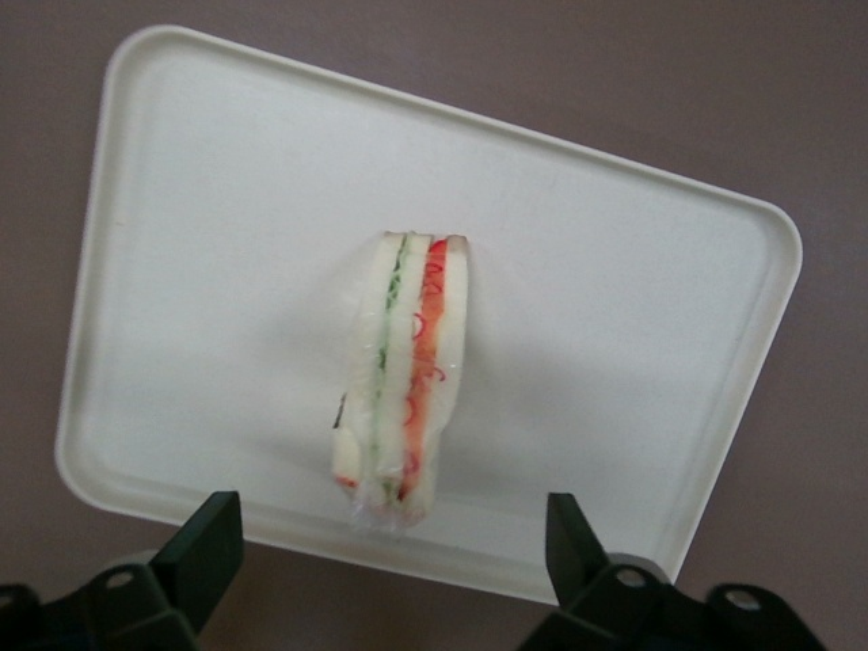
After flipping this image so top swaps with bottom, is the tray near (205, 259) on the right or left? -> left
Someone mistakenly called the bigger of these two the smaller one. Which did they call smaller, the tray near (205, 259) or the sandwich? -> the tray
Starting from the centre of the picture, which direction leads toward the tray near (205, 259), left or right? -> left
Which would take less wrapping paper to cover completely, the tray near (205, 259) or the sandwich? -> the sandwich
